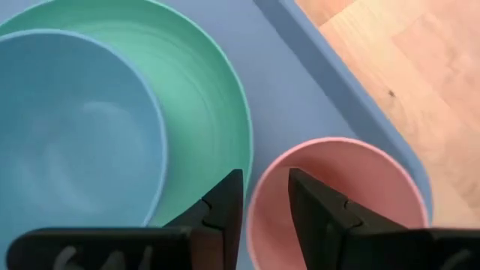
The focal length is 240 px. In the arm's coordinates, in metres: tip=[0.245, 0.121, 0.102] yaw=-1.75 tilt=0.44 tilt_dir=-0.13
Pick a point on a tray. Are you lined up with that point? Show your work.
Tray: at (310, 102)
Going straight down, the gripper lands at: (254, 167)
Offset right in the picture ≈ 0.050 m
Offset up in the picture ≈ 0.058 m
Picture right, in the arm's axes = (cos(yaw), sin(yaw)) = (cos(-1.75), sin(-1.75)) = (-0.178, -0.984)
Picture up, in the arm's axes = (-sin(yaw), cos(yaw)) = (0.984, -0.178)
Move = offset right × picture right + offset up × picture up = 0.050 × (-0.178, -0.984) + 0.058 × (0.984, -0.178) = (0.048, -0.060) m
Target = tip + move = (0.245, 0.121) + (0.048, -0.060) = (0.293, 0.061) m
Distance to move = √(0.048² + (-0.060)²) = 0.077 m
Lined up (within 0.02 m)? 0.077 ≥ 0.02, so no
